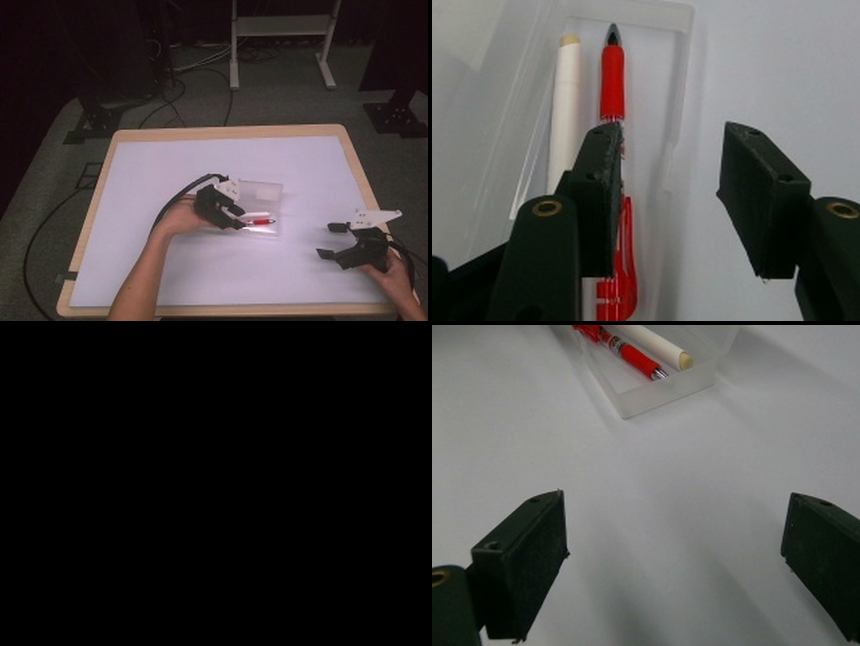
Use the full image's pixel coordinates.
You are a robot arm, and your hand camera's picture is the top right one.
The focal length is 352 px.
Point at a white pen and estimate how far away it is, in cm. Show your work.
Position in the image: (565, 107)
Edges: (552, 113), (579, 115)
Apparent span = √((579 - 552)² + (115 - 113)²) = 27 px
Physical span ≈ 1.3 cm
Distance from the camera = focal length · physical span / apparent span = 352 · 1.3 / 27 = 16.9 cm
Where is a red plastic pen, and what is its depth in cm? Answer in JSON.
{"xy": [612, 83], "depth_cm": 16.9}
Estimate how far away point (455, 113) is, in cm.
13.3
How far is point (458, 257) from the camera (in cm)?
14.1
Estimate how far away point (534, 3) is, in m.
0.171
